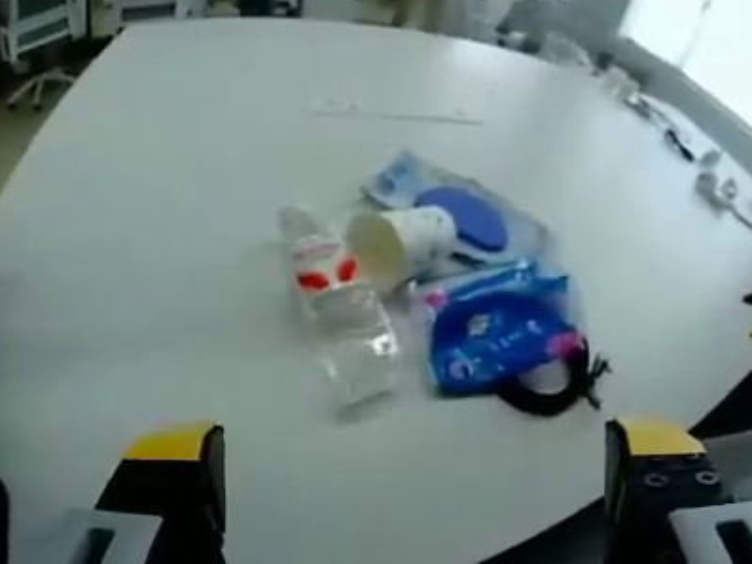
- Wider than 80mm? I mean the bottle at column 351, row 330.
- no
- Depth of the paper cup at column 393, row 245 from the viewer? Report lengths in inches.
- That's 12.1in.
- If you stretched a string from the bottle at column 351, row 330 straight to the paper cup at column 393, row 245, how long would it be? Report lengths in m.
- Close to 0.074m.
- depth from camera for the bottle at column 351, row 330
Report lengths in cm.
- The depth is 27.4cm.
